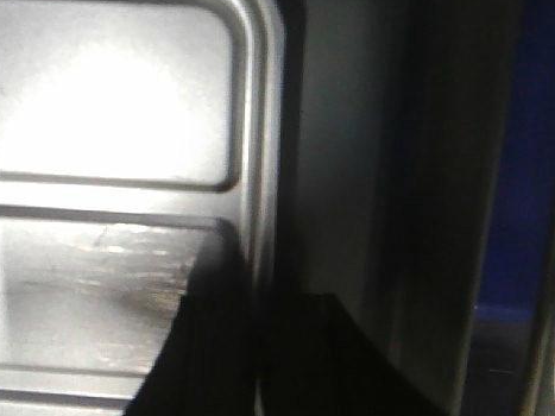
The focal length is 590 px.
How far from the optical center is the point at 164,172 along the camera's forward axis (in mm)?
111

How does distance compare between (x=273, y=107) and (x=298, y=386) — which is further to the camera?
(x=273, y=107)

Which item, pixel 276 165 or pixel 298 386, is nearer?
pixel 298 386

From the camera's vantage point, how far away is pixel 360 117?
0.115 meters

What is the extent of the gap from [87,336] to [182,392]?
0.047m

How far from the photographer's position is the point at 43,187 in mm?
111

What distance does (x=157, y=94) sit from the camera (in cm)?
10.5

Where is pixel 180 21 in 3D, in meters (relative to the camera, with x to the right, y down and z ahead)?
(-0.017, -0.032, 0.100)

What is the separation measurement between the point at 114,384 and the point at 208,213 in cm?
4.6

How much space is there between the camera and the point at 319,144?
11.7 cm

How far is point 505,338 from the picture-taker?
129 millimetres

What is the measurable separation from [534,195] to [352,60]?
4.5 cm

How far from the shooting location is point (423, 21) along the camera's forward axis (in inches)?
4.31

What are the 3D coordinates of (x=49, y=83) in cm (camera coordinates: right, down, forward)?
(-4.1, -2.2, 10.4)

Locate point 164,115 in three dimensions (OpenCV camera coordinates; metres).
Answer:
(-0.021, -0.017, 0.107)

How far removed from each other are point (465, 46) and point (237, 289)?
6.4 centimetres

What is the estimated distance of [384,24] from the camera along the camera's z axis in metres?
0.108

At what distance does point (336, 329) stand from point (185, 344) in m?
0.025

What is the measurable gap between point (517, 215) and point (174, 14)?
0.251 feet

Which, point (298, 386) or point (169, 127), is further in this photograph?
point (169, 127)

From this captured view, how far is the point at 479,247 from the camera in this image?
0.392 feet
